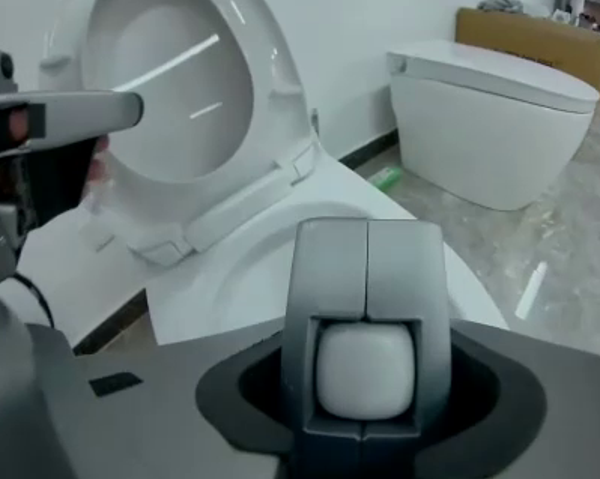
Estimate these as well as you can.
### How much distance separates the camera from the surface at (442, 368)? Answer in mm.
63

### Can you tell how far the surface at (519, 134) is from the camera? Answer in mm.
362

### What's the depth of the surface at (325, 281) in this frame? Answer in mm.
82

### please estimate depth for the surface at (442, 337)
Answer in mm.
66

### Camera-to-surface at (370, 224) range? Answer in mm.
82

